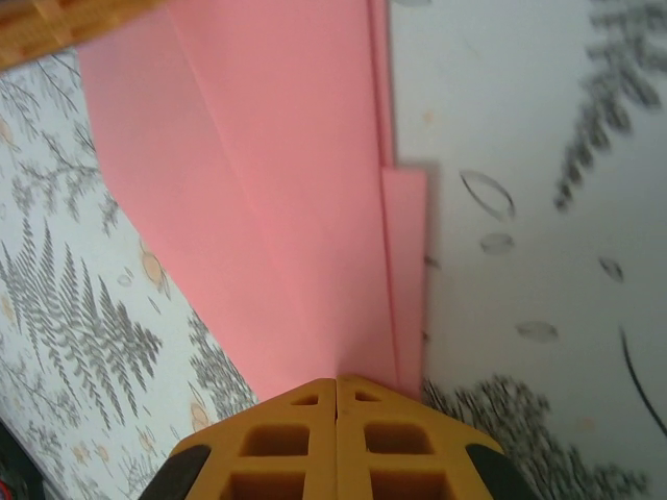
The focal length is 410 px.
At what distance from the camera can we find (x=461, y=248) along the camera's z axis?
0.230 ft

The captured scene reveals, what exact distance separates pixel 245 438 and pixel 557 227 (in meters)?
0.059

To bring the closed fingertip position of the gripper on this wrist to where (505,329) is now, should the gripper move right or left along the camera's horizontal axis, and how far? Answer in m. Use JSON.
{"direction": "right", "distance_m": 0.028}

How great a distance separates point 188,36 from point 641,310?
103 millimetres

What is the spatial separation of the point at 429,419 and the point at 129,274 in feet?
0.375

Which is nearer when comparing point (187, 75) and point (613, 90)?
point (613, 90)

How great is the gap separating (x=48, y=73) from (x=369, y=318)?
0.138 meters

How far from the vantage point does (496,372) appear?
7.2 centimetres

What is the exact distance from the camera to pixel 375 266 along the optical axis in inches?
3.14

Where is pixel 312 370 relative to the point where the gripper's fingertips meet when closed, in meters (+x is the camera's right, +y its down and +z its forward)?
(-0.006, -0.005, 0.005)

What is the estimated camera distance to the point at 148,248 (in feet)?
0.425

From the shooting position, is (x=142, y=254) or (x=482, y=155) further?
(x=142, y=254)

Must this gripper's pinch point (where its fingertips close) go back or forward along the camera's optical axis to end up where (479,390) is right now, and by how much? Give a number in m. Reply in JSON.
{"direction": "back", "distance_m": 0.019}

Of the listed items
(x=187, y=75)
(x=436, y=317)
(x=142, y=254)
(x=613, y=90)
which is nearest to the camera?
(x=613, y=90)

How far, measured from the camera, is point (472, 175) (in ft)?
0.216

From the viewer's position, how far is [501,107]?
0.061 meters

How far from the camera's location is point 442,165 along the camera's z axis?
6.8 cm

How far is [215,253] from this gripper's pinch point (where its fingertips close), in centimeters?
4.9

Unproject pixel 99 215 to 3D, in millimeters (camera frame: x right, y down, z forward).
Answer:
(-83, -12, 143)

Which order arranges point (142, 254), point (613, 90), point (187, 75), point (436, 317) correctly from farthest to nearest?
1. point (142, 254)
2. point (187, 75)
3. point (436, 317)
4. point (613, 90)

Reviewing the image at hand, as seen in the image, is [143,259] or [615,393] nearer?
[615,393]

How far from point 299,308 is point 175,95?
62 mm

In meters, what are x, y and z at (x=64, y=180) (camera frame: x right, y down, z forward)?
(-0.101, -0.026, 0.153)

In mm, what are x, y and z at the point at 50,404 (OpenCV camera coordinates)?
(-170, 93, 243)

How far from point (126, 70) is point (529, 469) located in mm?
133

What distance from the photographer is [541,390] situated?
0.224 ft

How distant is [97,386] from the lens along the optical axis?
0.190 m
